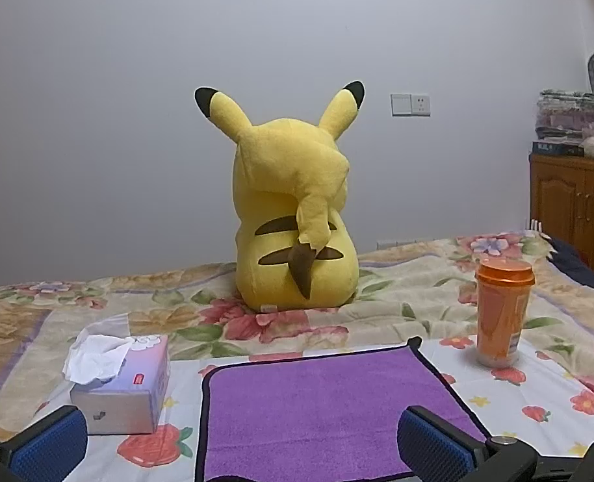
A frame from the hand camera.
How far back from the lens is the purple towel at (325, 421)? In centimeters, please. 48.1 centimeters
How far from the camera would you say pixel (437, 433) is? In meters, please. 0.113 meters
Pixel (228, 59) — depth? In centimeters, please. 173.1 centimeters
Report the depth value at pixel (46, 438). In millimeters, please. 102 millimeters
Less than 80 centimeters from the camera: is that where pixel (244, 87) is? No
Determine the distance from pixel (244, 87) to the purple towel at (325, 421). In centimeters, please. 151.2 centimeters
